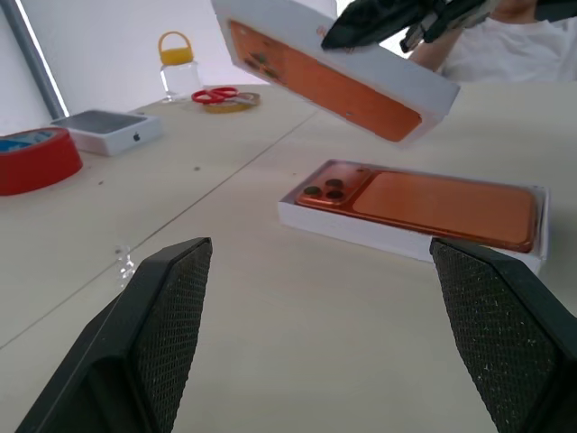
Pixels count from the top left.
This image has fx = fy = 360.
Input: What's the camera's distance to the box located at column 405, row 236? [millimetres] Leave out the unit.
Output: 237
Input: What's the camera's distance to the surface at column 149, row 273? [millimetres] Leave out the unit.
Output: 73
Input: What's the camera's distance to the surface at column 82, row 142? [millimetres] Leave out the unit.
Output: 526
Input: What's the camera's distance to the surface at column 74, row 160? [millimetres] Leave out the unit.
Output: 459
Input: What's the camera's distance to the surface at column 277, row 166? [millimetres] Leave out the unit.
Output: 401
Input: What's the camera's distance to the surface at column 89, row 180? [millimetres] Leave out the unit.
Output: 432
